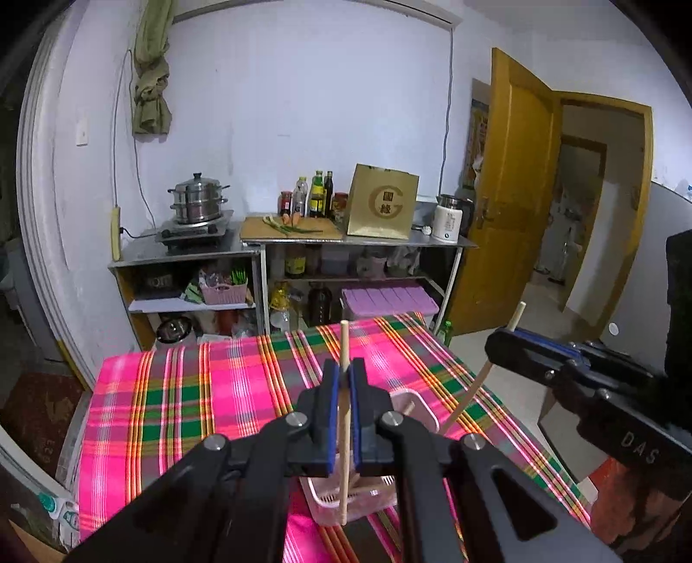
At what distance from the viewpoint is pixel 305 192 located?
139.1 centimetres

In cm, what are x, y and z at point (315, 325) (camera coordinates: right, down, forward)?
(-17.4, 17.8, 170.3)

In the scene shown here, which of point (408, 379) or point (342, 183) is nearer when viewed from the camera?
point (408, 379)

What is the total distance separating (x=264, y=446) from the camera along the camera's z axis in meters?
0.066

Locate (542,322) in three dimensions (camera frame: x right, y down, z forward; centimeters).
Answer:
(196.1, 24.6, 206.7)

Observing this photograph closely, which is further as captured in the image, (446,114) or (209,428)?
(446,114)

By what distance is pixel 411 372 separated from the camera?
0.510 m

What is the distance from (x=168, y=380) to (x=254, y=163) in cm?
124.1

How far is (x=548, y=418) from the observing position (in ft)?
3.416

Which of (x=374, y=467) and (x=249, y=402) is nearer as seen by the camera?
(x=374, y=467)

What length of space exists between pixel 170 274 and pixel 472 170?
6.303 ft

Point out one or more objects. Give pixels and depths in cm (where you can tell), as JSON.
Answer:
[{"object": "yellow door", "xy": [514, 195], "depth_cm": 132.2}, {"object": "pink plaid cloth", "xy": [181, 402], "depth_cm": 37.7}, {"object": "wooden chopstick", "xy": [344, 476]}, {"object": "kettle", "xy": [449, 223], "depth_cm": 121.7}, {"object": "steamer pot", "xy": [198, 203], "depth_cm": 101.0}, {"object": "pink utensil basket", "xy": [415, 412]}]

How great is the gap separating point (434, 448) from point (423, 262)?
1737mm

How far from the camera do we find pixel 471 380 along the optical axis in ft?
1.598

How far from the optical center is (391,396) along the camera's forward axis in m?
0.289

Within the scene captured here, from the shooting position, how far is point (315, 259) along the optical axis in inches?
59.13

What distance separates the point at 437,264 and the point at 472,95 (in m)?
1.255

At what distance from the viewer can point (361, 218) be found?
113.8 cm
